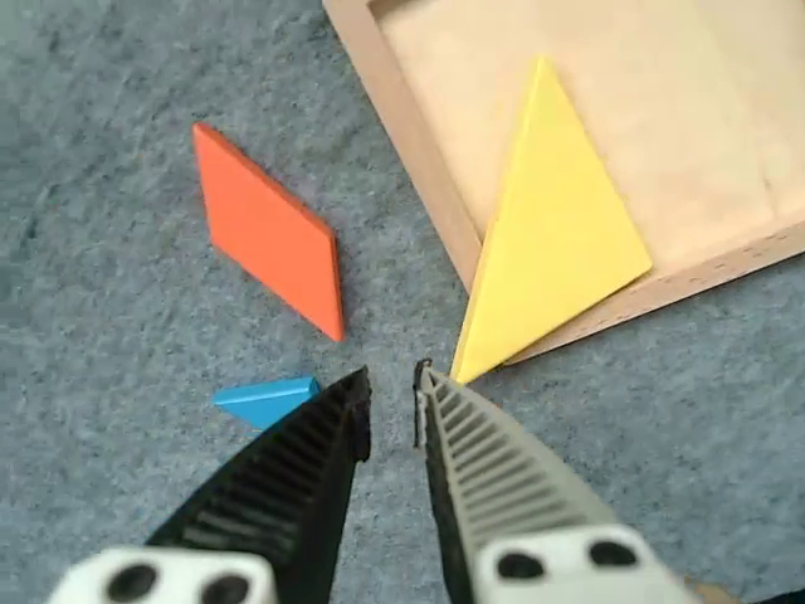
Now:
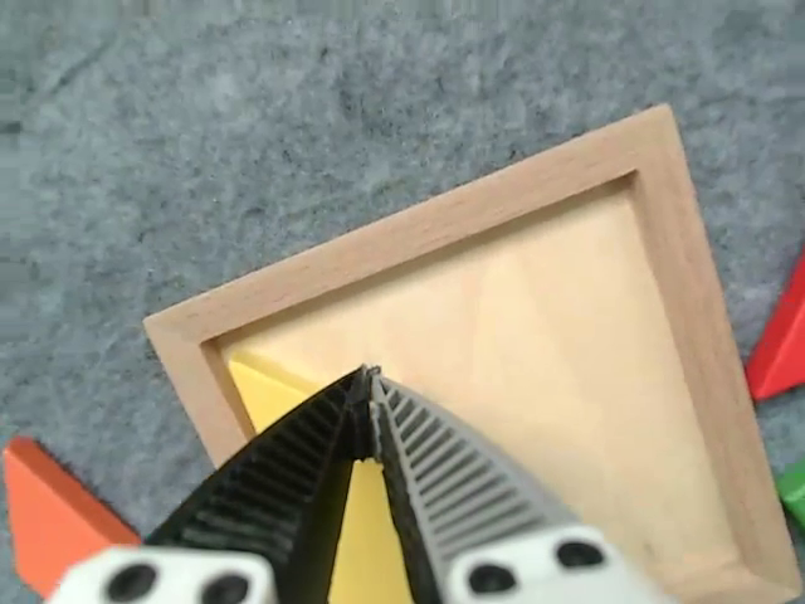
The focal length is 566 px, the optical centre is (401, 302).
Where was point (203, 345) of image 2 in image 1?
[368, 6]
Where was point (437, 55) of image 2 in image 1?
out of view
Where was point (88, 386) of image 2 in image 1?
[257, 72]
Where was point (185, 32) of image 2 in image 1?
out of view
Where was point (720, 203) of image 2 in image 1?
out of view
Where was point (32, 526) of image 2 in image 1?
[225, 197]
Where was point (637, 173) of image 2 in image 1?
out of view
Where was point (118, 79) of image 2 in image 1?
out of view
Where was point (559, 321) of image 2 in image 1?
out of view
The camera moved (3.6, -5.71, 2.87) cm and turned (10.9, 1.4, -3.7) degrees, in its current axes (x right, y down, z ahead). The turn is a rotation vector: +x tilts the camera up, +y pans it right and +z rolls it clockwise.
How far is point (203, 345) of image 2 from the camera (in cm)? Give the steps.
Same point in image 1: (368, 6)
Lens distortion: small
Without the rotation = (368, 6) rotated by (-10.9, -1.4, 3.7) degrees = (372, 130)
Shift in y = 130 - 345 = -215 px
Pixels from centre = 130 - 302 = -172 px
Depth = (focal length · move down - pixels from centre · move ahead) / shift = (566 · (-5.71) - (-172) · 2.87) / (-215) = (-3231.86 - (-493.64)) / (-215) = -2738.22 / (-215) = 12.7 cm
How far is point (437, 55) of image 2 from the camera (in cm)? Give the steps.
Same point in image 1: out of view, so can't triangulate
Estimated depth ≈ 12.2 cm
